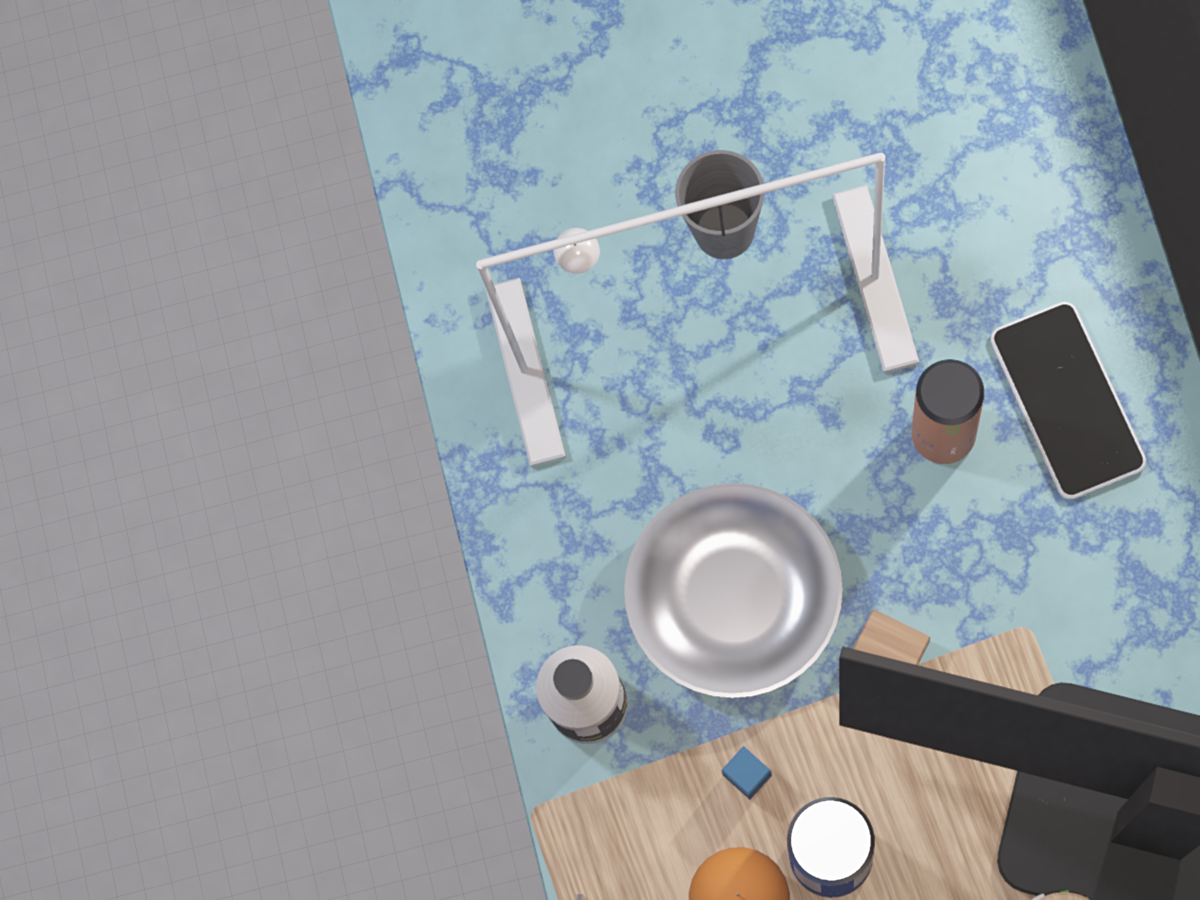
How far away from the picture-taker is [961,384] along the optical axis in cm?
206.5

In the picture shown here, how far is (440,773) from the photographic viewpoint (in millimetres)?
2977

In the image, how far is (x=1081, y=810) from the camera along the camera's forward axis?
6.891 ft

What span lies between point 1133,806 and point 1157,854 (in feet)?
0.490

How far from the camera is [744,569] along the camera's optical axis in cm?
217.7

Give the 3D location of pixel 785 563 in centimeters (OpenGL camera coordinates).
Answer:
(15.1, -9.2, -217.4)

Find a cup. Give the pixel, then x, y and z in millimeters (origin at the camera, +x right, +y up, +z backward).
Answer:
[714, 182], at (89, 208, -2083)

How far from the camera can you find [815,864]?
1.997 meters

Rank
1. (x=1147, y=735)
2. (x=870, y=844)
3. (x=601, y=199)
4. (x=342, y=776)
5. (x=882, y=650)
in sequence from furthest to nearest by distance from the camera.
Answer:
(x=342, y=776) > (x=601, y=199) > (x=882, y=650) > (x=870, y=844) > (x=1147, y=735)

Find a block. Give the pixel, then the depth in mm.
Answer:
(746, 772), 2103 mm

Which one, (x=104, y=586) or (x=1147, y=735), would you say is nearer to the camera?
(x=1147, y=735)

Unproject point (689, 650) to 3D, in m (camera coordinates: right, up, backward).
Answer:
(0.072, -0.162, -2.160)

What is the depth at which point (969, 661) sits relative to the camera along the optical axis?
84.51 inches

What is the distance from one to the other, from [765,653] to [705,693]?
0.065 metres

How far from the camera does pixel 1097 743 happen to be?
5.968 ft

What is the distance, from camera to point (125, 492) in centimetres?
308.8

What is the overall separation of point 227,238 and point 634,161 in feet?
3.266

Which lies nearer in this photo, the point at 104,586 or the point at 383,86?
the point at 383,86

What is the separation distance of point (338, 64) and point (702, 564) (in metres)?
1.222
